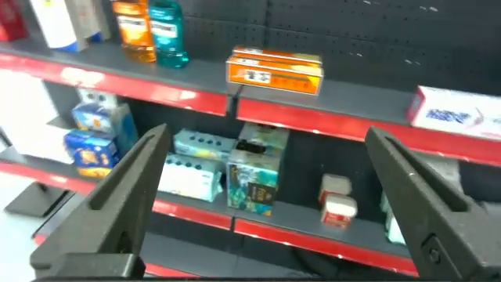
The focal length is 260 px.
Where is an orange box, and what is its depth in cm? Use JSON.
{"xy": [294, 77], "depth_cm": 50.3}
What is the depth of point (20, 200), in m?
1.22
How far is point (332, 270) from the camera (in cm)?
99.1
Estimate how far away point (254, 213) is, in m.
0.75
